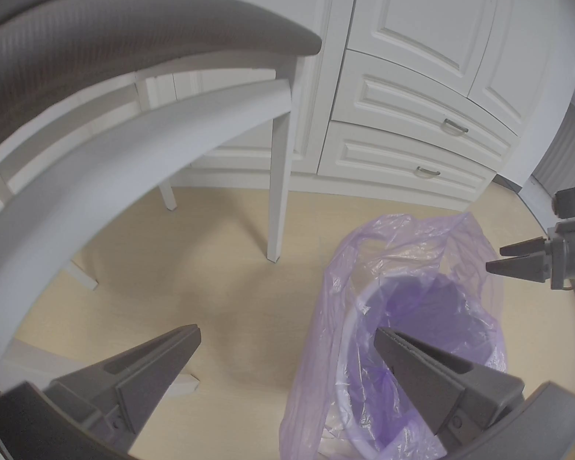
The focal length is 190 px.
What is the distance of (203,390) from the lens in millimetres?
267

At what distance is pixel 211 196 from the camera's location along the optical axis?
60.5 centimetres

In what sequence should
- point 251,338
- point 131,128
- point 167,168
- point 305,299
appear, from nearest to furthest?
point 131,128 < point 167,168 < point 251,338 < point 305,299

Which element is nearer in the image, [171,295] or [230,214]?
[171,295]

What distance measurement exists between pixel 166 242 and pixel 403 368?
563 mm

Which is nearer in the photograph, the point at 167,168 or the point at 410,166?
the point at 167,168

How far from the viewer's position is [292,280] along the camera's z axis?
17.48 inches

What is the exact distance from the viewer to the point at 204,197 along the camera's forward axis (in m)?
0.602

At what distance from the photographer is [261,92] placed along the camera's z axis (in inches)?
5.78

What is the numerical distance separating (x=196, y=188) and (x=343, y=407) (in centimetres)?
69.4

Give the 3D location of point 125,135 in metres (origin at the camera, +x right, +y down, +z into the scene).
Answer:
(-0.075, -0.044, 0.066)

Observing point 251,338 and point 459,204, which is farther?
point 459,204

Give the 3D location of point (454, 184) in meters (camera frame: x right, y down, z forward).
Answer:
(0.671, -0.188, 0.604)

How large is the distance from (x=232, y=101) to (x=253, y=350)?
0.393m

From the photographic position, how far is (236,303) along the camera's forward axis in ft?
1.285

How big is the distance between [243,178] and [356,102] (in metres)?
0.407

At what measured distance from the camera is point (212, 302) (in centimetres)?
38.6

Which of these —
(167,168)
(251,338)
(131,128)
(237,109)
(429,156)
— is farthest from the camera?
(429,156)

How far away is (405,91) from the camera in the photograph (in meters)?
0.377

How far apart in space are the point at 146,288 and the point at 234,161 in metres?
0.426

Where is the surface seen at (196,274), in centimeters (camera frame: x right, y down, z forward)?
(-21.8, 10.5, 42.4)

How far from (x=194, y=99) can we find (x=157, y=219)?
1.810ft

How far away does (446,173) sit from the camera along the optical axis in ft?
1.855
